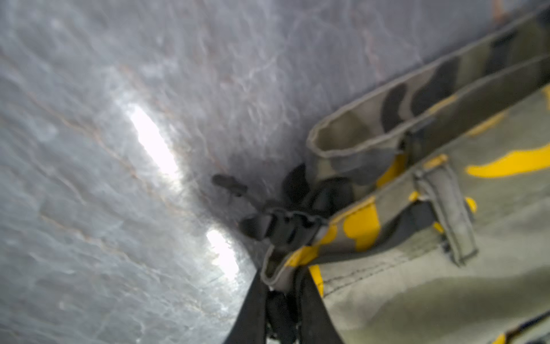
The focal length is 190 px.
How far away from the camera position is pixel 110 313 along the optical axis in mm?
91

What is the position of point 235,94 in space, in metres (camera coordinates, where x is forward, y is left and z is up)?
(0.064, 0.014, 0.023)

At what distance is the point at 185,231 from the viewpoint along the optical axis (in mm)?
81

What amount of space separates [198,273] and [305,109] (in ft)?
0.278

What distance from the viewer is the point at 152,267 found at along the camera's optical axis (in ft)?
0.279

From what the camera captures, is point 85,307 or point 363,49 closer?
point 363,49

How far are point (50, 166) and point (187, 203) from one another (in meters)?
0.042

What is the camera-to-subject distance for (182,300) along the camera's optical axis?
0.097 m

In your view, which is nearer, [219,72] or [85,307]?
[219,72]

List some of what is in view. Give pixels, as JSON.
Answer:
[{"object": "trousers", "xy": [417, 283]}]

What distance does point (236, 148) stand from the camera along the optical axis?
0.233 feet

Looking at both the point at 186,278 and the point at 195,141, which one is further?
the point at 186,278

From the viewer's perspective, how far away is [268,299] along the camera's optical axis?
0.242ft

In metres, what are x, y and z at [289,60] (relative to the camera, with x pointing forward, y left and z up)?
(0.063, -0.004, 0.033)

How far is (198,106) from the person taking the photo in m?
0.063

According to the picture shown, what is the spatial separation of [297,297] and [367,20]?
0.095 metres

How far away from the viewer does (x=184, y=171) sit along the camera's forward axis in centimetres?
7.0

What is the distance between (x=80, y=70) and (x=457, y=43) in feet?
0.407
